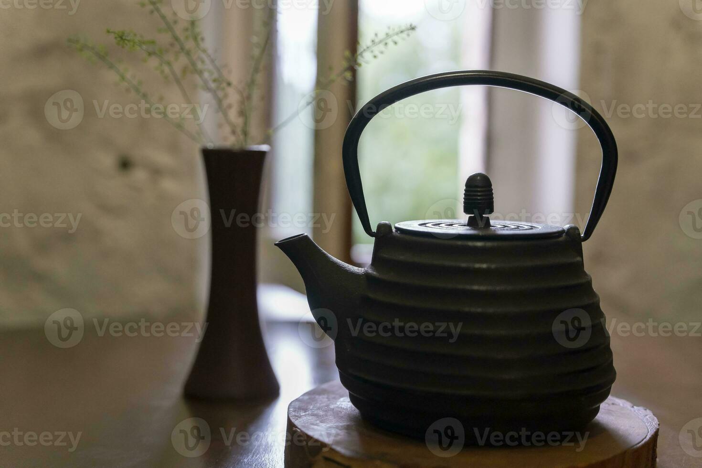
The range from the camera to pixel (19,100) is 0.902 m.
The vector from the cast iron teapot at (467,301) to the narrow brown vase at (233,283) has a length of 0.253 m.
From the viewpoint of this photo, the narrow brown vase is 0.755 m away.
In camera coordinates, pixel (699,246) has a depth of 0.909 m.
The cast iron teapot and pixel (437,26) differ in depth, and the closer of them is the cast iron teapot.
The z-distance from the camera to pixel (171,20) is 0.919 m.
